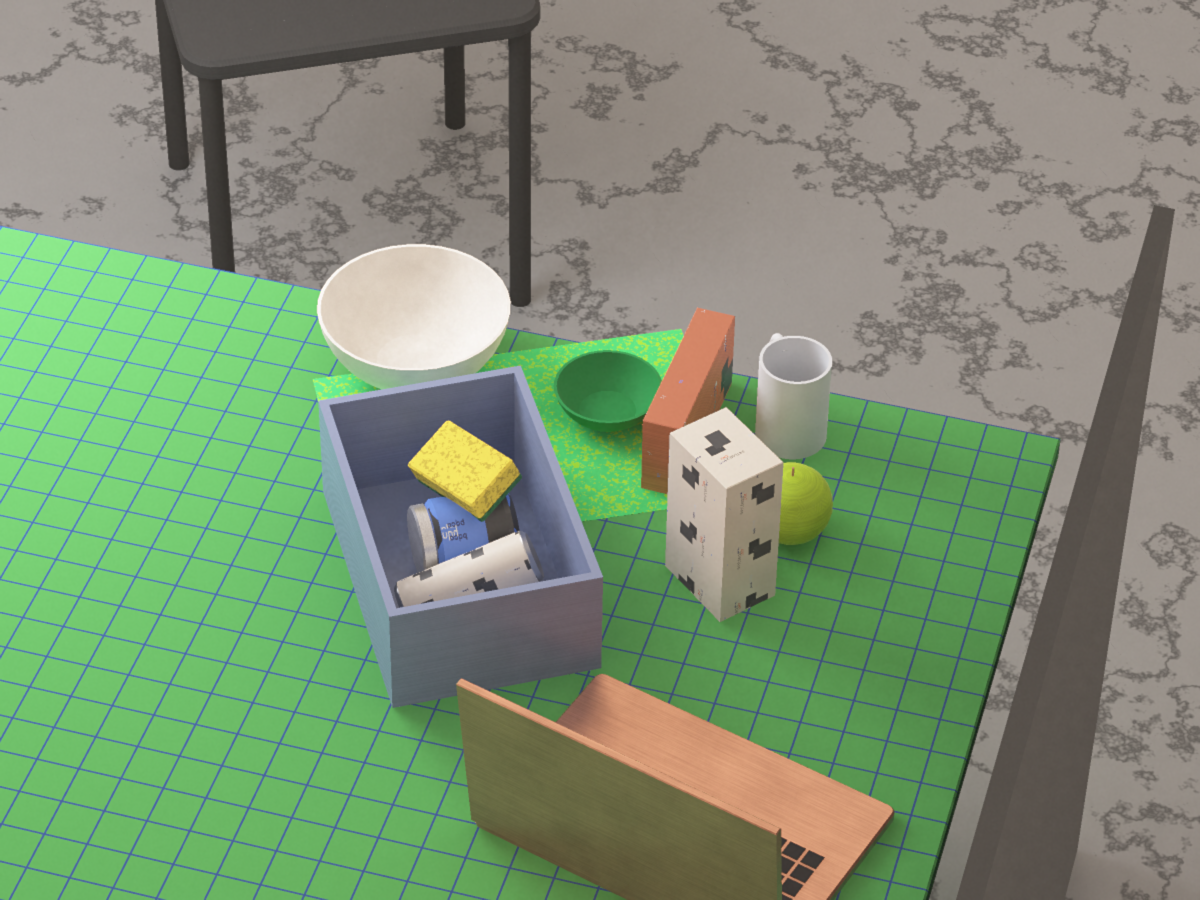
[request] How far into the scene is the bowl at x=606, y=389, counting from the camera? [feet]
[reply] It's 12.3 ft away.
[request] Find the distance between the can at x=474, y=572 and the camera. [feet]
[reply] Around 11.3 ft.
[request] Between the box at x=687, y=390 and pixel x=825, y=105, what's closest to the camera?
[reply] The nearer one is the box at x=687, y=390.
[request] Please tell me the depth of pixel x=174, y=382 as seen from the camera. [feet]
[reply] About 12.3 ft from the camera.
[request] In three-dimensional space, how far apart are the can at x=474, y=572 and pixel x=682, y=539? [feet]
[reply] The distance is about 0.7 ft.
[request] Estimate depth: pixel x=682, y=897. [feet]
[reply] 10.5 ft.
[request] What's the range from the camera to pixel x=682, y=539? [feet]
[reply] 11.5 ft from the camera.
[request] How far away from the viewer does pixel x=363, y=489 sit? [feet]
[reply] It's about 11.9 ft away.
